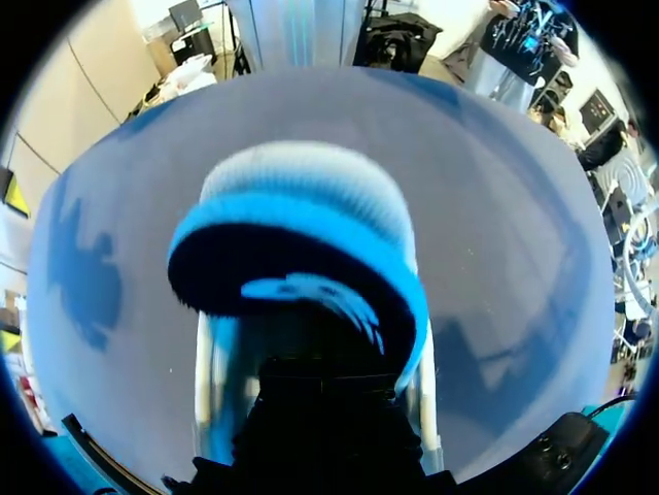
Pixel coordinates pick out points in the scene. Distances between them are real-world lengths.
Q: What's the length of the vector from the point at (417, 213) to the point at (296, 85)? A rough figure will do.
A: about 0.21 m
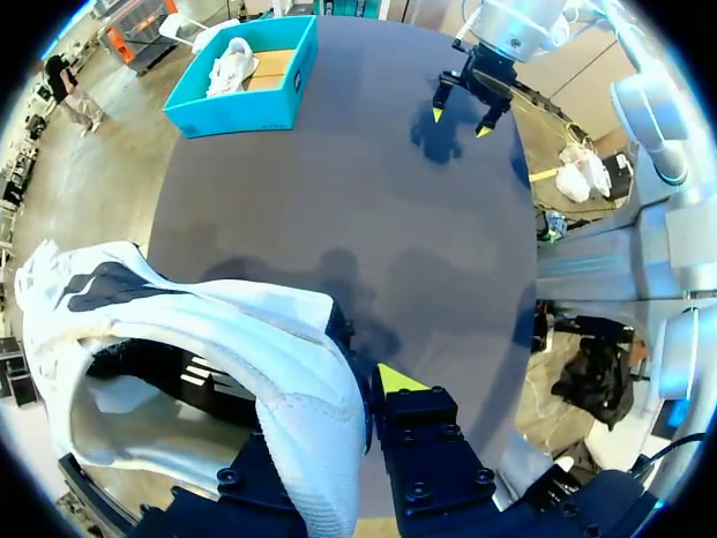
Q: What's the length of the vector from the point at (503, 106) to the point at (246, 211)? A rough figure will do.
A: about 0.53 m
